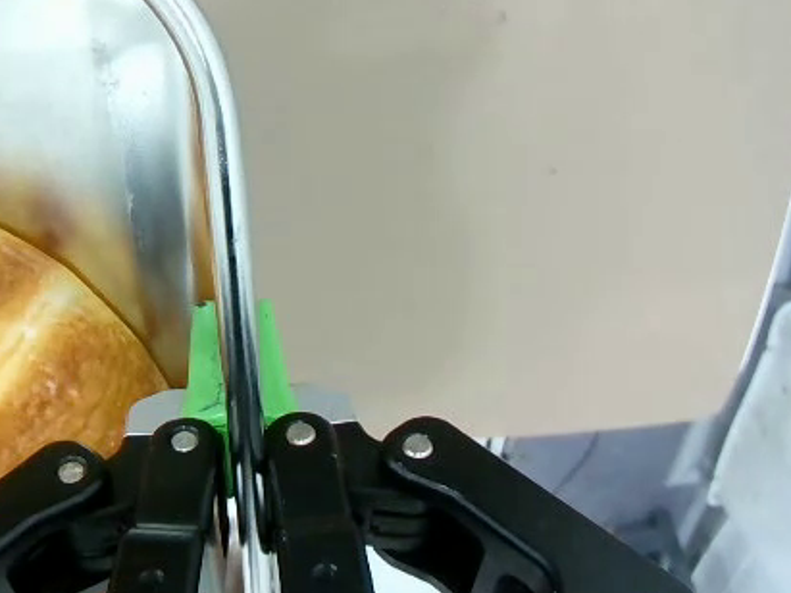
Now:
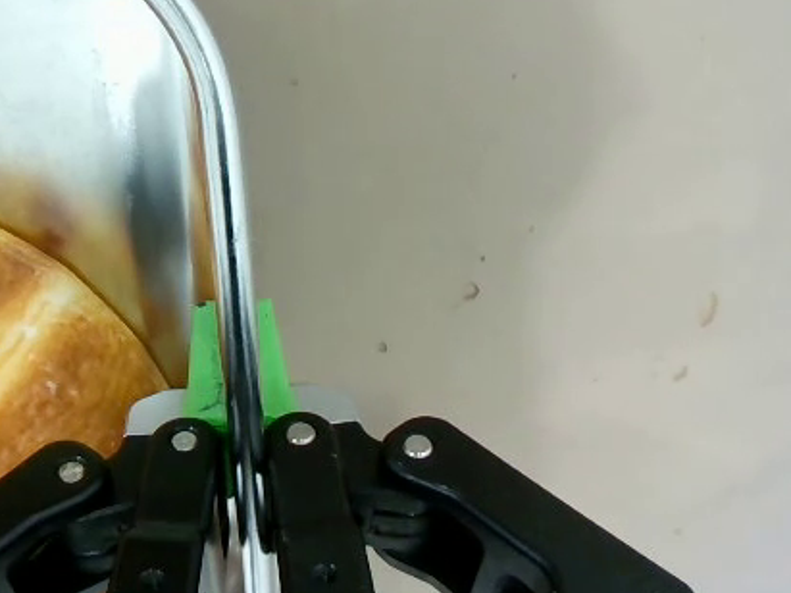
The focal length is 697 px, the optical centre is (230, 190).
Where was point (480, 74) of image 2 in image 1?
out of view
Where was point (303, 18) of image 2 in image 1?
out of view
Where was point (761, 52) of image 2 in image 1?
out of view
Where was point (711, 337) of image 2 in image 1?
out of view
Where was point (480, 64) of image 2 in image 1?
out of view
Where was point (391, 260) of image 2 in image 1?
out of view
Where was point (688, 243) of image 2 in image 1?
out of view
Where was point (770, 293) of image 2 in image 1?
out of view
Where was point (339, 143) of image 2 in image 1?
out of view
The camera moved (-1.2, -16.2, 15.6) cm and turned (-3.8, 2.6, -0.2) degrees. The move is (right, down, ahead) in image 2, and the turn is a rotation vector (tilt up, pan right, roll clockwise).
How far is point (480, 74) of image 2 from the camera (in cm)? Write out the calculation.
In image 1: out of view, so can't triangulate
Estimated depth ≈ 13.7 cm
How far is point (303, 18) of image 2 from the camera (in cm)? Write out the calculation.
In image 1: out of view, so can't triangulate
Estimated depth ≈ 13.4 cm
